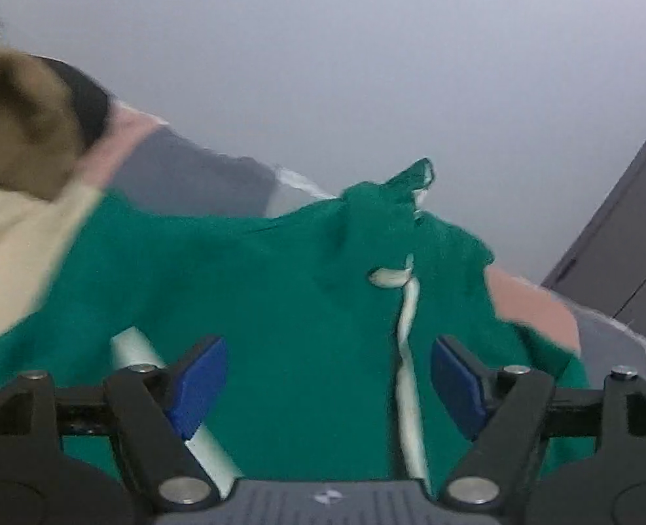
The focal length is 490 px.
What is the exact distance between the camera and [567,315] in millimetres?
598

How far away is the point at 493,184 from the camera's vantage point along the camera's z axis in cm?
153.3

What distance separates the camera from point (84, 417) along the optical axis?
0.09 meters

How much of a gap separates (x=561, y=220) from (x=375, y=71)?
876 millimetres

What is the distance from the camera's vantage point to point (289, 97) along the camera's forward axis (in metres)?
1.35

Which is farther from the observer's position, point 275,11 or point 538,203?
point 538,203

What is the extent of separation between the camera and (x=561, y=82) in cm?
132.4

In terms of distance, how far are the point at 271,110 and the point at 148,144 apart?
93.9cm

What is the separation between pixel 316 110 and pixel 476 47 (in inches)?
19.74

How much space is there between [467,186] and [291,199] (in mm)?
1137

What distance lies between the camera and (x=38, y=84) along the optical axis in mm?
356

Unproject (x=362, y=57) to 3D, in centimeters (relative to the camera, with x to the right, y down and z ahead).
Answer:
(10.8, -56.8, 128.3)

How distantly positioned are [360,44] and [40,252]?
1128 millimetres

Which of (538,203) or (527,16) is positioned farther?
(538,203)

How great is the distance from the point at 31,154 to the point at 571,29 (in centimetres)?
143.4

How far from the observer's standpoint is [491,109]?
4.527 ft

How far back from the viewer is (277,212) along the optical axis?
504mm

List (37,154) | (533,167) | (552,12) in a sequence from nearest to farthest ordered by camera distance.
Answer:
(37,154) < (552,12) < (533,167)

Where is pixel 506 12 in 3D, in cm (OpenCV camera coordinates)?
(51.3, -70.2, 119.4)

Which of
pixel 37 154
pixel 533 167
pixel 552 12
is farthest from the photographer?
pixel 533 167

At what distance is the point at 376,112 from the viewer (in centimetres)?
138.7

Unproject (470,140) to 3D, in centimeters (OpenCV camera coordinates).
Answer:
(45.3, -37.5, 144.3)

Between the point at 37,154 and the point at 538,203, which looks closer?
the point at 37,154
